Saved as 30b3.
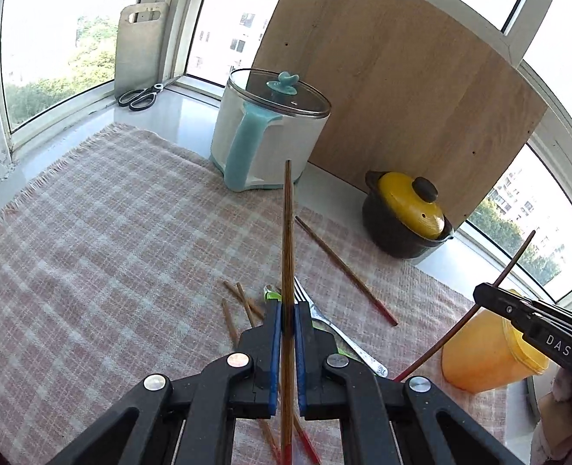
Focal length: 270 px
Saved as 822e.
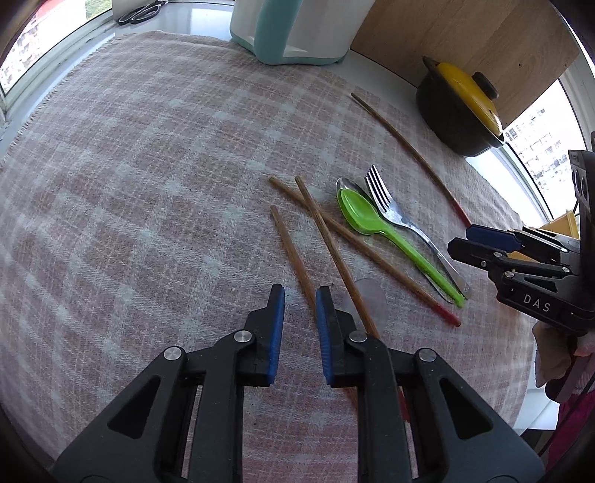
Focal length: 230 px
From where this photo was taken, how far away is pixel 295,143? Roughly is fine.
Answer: approx. 18 cm
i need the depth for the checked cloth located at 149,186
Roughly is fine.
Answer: approx. 14 cm
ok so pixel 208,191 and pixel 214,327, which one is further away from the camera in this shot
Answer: pixel 208,191
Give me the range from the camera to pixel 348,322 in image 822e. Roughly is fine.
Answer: approx. 9 cm
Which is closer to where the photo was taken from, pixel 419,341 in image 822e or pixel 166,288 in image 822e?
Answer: pixel 166,288 in image 822e
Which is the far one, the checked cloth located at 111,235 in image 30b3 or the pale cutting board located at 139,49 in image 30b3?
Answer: the pale cutting board
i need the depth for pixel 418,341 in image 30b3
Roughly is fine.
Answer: approx. 35 cm
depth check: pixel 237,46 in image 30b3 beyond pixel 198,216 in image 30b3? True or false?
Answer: true
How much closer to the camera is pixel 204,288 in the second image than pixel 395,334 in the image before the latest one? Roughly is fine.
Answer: 21 cm
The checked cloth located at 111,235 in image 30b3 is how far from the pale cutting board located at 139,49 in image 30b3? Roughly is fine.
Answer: approx. 47 cm
